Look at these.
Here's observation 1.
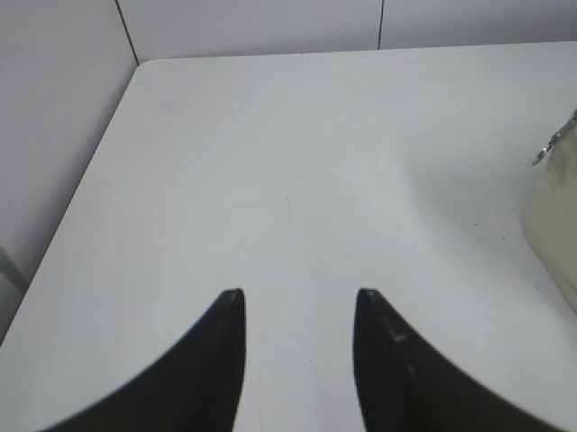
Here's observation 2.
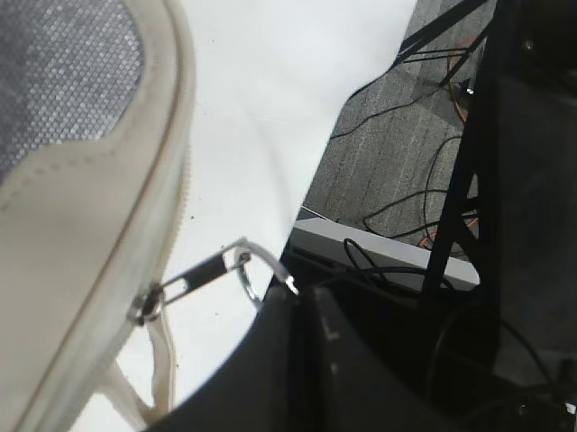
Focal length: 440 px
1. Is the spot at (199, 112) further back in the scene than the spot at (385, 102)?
no
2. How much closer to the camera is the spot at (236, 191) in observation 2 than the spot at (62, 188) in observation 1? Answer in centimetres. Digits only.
26.7
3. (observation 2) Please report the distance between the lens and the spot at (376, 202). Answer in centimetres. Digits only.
110.7
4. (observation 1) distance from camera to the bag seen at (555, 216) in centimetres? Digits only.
36.1
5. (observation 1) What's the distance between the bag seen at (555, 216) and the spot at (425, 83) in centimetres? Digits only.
32.0
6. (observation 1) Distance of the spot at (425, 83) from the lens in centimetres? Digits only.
62.6
